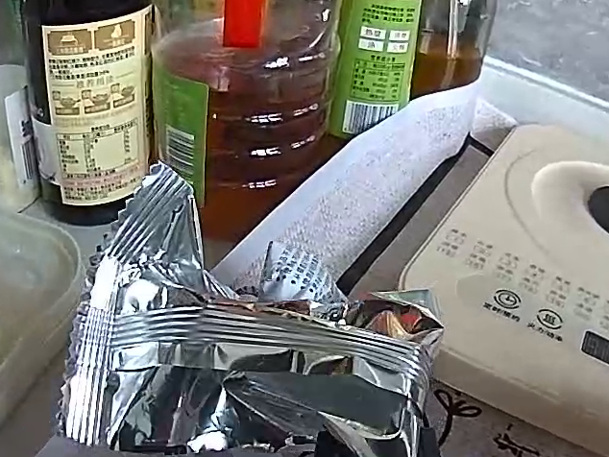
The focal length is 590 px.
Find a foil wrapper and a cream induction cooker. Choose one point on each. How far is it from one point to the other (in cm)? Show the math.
Foil wrapper: at (198, 367), depth ≈ 11.9 cm
Cream induction cooker: at (598, 289), depth ≈ 23.7 cm
Gap across the image ≈ 13.4 cm
Depth gap = 23.7 - 11.9 = 11.8 cm
Total distance = sqrt(gap across the image^2 + depth gap^2) = sqrt(13.4^2 + 11.8^2) = 17.9 cm
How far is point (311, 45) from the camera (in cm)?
22.6
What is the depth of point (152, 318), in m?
0.118
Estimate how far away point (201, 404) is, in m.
0.118
